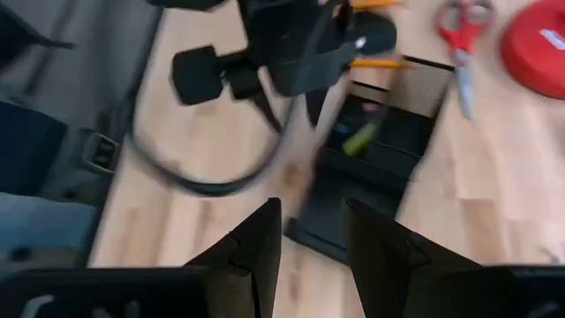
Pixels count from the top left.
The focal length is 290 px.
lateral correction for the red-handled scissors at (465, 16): right
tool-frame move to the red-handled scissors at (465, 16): 238 mm right, then 104 mm up, then 348 mm forward
